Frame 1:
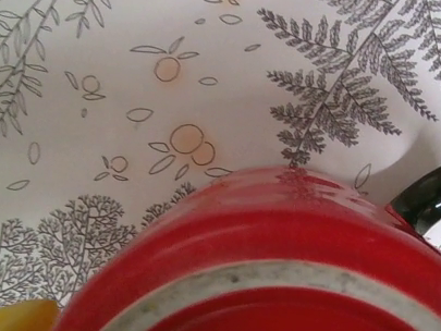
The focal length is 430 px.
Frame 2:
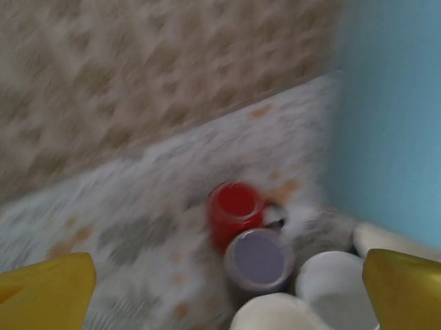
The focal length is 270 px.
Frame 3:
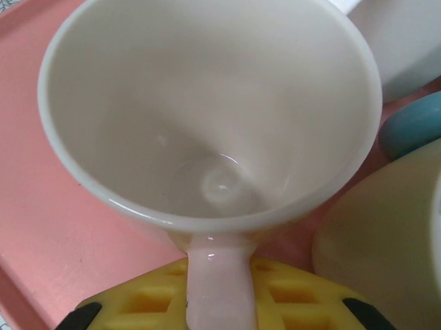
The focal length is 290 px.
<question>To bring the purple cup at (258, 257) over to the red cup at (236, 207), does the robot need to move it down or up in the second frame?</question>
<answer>up</answer>
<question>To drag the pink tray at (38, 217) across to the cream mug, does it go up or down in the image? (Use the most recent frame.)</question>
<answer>up</answer>
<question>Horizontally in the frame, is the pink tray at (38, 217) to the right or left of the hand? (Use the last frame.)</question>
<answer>left</answer>
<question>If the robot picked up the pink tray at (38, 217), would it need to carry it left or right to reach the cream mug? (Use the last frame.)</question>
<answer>right</answer>
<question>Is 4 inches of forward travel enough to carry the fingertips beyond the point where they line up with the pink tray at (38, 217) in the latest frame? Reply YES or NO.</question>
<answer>YES</answer>
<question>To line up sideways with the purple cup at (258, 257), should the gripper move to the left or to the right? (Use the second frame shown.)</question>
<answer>right</answer>
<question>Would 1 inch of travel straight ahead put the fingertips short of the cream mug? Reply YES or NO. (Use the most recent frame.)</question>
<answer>YES</answer>
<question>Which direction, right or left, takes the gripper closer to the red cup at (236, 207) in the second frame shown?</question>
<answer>right</answer>
